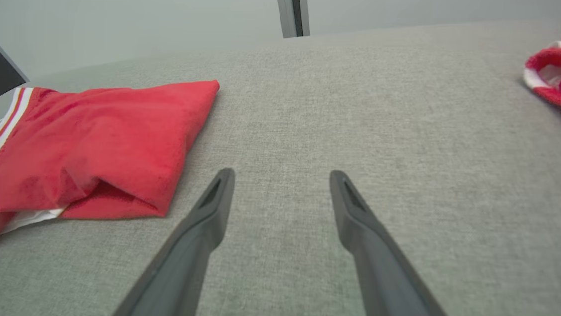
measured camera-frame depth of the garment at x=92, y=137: 16.3 centimetres
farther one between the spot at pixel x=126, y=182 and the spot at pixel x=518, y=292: the spot at pixel x=126, y=182
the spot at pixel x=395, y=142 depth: 15.8 centimetres
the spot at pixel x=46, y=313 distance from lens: 12.2 centimetres
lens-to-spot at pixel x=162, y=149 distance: 16.1 centimetres
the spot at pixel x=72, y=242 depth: 15.0 centimetres
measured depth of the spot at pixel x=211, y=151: 18.4 centimetres
